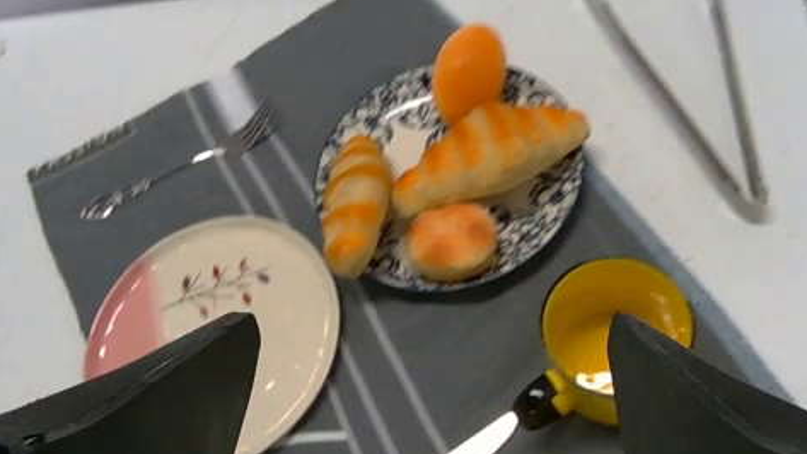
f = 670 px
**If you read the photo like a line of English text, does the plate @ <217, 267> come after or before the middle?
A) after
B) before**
B) before

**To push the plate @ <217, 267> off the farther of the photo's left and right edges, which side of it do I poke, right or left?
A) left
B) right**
A) left

